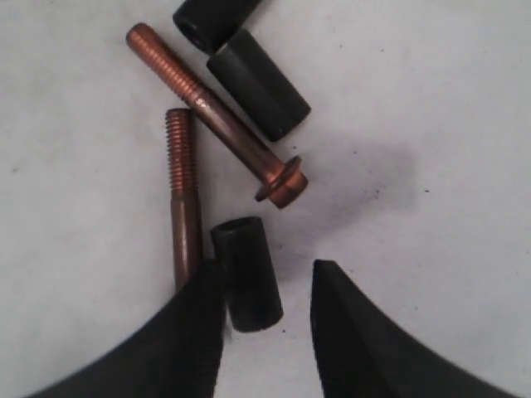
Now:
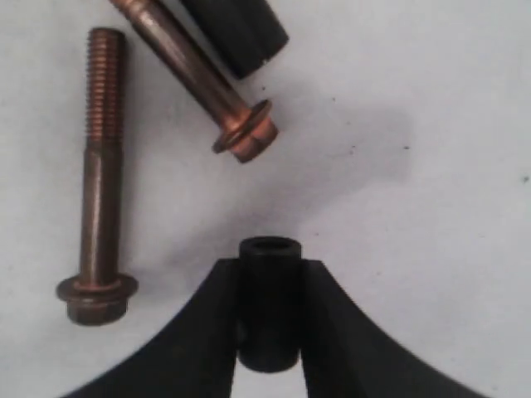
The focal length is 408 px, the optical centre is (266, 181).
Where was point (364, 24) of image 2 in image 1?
[374, 90]
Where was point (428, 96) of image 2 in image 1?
[437, 143]
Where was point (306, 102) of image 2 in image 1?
[330, 155]
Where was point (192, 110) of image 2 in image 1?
[238, 169]
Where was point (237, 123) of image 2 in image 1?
[274, 176]
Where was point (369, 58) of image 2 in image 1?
[381, 116]
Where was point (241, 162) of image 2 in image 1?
[279, 207]
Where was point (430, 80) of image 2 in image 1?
[437, 129]
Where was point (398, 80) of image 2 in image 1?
[408, 131]
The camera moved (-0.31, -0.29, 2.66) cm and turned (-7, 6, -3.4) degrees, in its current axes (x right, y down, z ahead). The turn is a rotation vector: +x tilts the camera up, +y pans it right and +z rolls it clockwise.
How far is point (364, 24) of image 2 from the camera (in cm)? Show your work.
Same point in image 1: (374, 90)
Lens distortion: small
Corrected for the turn = (374, 90) rotated by (7, -6, 3.4) degrees = (339, 44)
Shift in x = 339 - 364 = -25 px
Pixels from centre = 339 - 266 = 73 px
Depth = (focal length · move right - pixels from centre · move ahead) / shift = (408 · (-0.31) - 73 · 2.66) / (-25) = (-126.48 - 194.18) / (-25) = -320.66 / (-25) = 12.8 cm
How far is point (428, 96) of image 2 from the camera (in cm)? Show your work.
Same point in image 1: (437, 143)
Lens distortion: small
Corrected for the turn = (437, 143) rotated by (7, -6, 3.4) degrees = (394, 103)
Shift in x = 394 - 428 = -34 px
Pixels from centre = 394 - 266 = 128 px
Depth = (focal length · move right - pixels from centre · move ahead) / shift = (408 · (-0.31) - 128 · 2.66) / (-34) = (-126.48 - 340.48) / (-34) = -466.96 / (-34) = 13.7 cm
